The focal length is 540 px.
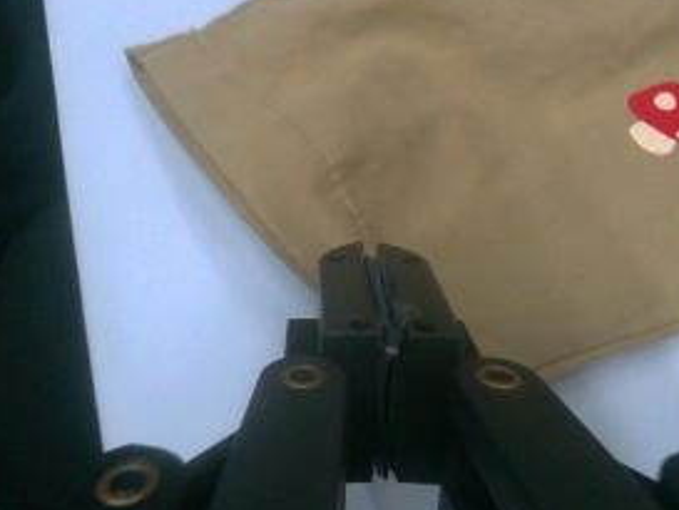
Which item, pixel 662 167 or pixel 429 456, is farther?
pixel 662 167

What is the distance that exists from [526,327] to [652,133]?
7.3 centimetres

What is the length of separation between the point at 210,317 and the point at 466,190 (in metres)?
0.071

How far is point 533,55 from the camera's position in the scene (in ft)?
0.529

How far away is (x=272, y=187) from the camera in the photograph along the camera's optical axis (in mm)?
129

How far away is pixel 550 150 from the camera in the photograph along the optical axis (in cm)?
14.7

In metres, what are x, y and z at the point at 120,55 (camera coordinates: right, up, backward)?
(-0.067, 0.061, -0.164)

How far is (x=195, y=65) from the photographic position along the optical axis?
0.159 m

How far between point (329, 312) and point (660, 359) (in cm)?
7.5

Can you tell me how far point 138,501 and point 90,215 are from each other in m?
0.106

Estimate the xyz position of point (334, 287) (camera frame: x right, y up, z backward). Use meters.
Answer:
(-0.001, -0.005, -0.090)

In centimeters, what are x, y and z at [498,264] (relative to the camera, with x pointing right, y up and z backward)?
(3.7, -0.2, -12.8)

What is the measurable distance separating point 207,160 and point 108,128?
0.038 metres

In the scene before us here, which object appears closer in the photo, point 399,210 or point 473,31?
point 399,210

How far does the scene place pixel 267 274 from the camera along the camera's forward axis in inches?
4.74

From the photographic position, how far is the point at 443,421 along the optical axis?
77 mm

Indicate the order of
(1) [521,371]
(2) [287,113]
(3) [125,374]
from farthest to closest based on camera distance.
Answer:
(2) [287,113], (3) [125,374], (1) [521,371]

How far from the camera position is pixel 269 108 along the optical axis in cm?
14.8

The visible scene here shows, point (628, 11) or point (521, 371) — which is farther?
point (628, 11)

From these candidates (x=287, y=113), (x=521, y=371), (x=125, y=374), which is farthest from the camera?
(x=287, y=113)

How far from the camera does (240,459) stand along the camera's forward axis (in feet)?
0.186

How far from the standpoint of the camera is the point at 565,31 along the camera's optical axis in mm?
163

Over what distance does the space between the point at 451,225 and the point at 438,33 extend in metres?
0.067
